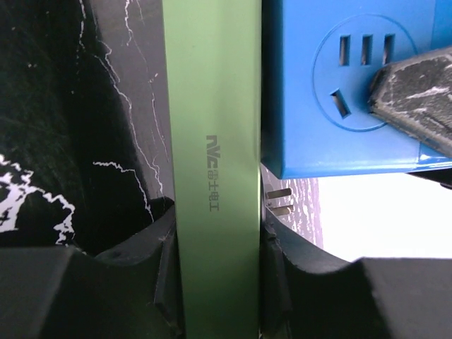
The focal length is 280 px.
(1) distance from fingertips to the light green power strip at (212, 35), in cm?
Solution: ~9.0 cm.
